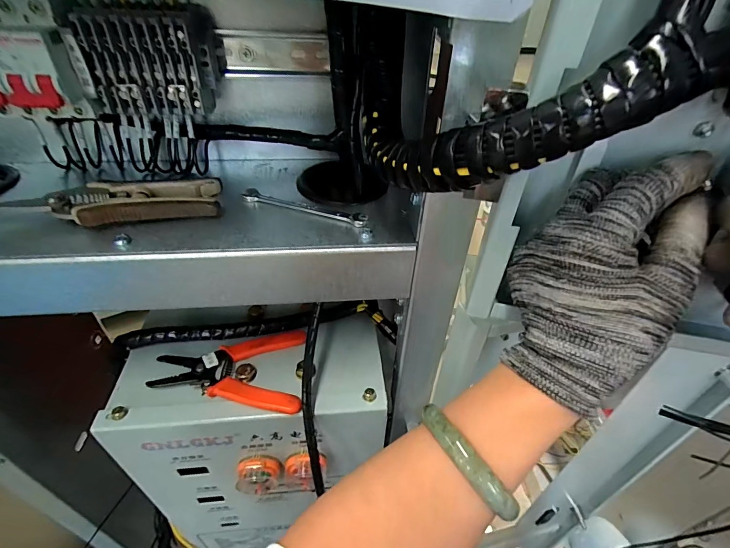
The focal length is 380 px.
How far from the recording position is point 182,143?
33.5 cm

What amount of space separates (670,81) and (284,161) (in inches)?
12.22

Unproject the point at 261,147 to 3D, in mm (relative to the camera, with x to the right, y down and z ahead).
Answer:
(-106, -129, 386)

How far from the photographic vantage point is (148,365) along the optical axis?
37.6 centimetres

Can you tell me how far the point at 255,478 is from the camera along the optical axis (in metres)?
0.385

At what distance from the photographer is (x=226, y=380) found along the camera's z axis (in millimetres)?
365

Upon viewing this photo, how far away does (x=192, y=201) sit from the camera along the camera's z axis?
0.293 metres

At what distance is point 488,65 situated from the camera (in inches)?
8.08

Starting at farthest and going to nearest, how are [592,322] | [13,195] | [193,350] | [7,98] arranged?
[193,350]
[13,195]
[7,98]
[592,322]

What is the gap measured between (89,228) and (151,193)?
0.050 metres

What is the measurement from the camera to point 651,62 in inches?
5.54

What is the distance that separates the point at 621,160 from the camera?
0.206m

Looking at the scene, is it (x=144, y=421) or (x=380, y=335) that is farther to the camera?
(x=380, y=335)

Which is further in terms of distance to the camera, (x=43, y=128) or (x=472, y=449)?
(x=43, y=128)

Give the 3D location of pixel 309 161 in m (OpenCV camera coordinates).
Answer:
(-0.056, -0.113, 0.380)

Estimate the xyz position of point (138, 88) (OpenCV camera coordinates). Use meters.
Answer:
(-0.174, -0.142, 0.290)

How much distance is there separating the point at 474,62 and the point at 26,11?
0.979 feet

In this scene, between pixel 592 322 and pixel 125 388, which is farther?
pixel 125 388

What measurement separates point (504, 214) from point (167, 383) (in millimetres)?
338

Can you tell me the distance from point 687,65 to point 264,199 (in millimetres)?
269

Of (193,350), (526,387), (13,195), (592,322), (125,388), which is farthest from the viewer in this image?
(193,350)

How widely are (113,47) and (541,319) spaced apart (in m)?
0.336

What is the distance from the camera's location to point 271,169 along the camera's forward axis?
363 millimetres
